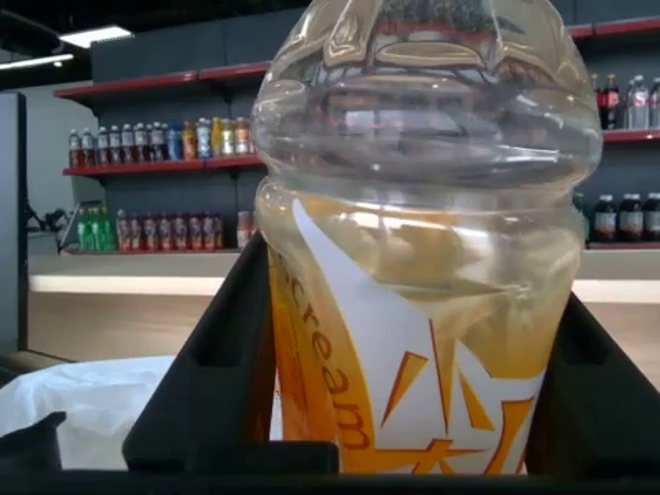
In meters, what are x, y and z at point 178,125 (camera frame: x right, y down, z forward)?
(-0.642, -0.518, 1.923)

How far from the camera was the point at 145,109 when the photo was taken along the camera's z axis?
6.712 feet

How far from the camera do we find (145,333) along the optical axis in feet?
1.906

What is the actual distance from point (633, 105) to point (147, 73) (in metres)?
2.008

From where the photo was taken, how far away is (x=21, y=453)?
9.30 inches

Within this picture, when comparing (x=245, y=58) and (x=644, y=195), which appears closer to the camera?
(x=644, y=195)

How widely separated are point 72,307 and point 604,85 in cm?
178.4

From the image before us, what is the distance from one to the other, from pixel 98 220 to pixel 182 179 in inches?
14.82

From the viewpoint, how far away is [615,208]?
1.548m

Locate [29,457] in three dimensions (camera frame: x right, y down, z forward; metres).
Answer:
(-0.155, 0.108, 0.236)

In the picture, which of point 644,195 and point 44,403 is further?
point 644,195

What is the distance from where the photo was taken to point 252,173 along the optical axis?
1.952m

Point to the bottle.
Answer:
(424, 261)

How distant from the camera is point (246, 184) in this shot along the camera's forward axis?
1.957 m

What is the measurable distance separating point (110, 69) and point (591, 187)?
2145 millimetres

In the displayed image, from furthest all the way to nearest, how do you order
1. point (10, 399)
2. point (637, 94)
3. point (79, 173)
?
point (79, 173) > point (637, 94) > point (10, 399)

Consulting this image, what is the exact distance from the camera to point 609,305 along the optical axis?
1.349ft

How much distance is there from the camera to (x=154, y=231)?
1891mm
